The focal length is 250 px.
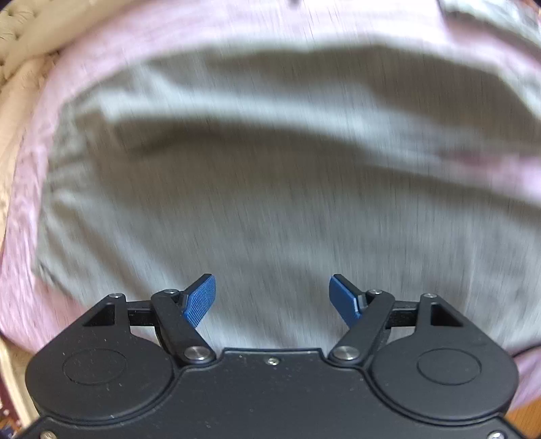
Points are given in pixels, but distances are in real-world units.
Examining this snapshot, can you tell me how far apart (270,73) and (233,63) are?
52mm

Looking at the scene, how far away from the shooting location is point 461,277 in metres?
0.173

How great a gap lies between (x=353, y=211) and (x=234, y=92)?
188 millimetres

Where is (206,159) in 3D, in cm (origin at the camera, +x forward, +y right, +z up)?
(23.8, -6.6, 6.0)

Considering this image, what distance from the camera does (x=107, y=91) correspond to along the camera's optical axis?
0.983 ft

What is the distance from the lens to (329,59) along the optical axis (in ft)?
0.749

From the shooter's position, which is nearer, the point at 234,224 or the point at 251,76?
the point at 234,224

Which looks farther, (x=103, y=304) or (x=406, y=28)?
(x=406, y=28)

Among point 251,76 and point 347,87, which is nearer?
point 347,87

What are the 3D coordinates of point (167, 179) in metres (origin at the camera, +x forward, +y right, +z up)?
(0.243, -0.109, 0.043)

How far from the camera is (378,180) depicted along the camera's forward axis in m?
0.204

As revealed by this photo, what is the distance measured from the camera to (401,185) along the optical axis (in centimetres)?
19.9

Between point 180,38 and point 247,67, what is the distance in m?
0.181

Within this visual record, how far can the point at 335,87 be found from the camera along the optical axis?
0.234 m

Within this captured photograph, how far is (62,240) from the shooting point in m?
0.259

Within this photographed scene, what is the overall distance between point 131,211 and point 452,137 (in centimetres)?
34.3

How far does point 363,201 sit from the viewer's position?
20.5 cm

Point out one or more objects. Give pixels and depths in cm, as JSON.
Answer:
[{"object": "grey pants", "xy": [271, 189], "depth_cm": 22.3}]
